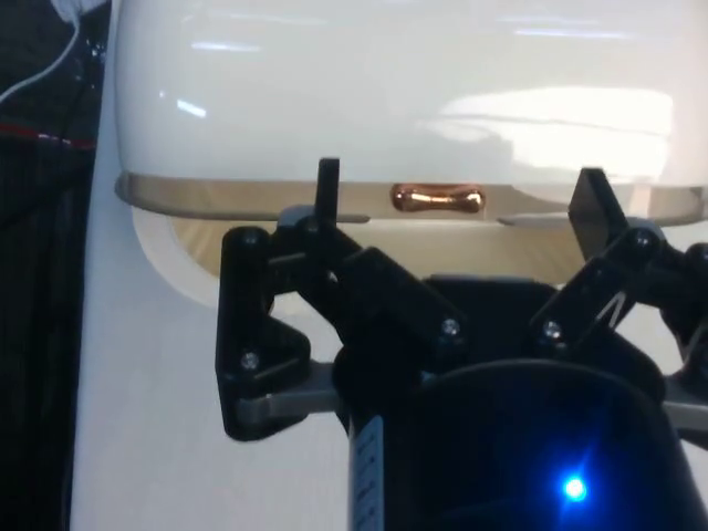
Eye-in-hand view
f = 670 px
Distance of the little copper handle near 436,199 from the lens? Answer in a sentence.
The little copper handle near 436,199 has a depth from the camera of 31.3 cm.

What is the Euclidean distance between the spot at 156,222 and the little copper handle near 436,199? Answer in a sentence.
Between the spot at 156,222 and the little copper handle near 436,199, the distance is 21.1 cm.

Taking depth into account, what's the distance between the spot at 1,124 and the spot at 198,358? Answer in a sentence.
The real-world distance between the spot at 1,124 and the spot at 198,358 is approximately 96.6 cm.

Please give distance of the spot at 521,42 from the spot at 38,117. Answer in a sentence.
Measured point to point, the spot at 521,42 and the spot at 38,117 are 125.8 cm apart.

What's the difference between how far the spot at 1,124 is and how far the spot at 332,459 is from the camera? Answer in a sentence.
How much farther the spot at 1,124 is than the spot at 332,459 from the camera: 65.7 cm.

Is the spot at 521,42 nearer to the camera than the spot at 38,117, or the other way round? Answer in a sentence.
Of the spot at 38,117 and the spot at 521,42, the shallower in depth is the spot at 521,42.

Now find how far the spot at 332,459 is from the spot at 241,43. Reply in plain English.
Straight-line distance, the spot at 241,43 to the spot at 332,459: 47.3 cm.

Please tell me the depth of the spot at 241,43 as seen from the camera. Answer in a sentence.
The range from the camera to the spot at 241,43 is 29.7 cm.

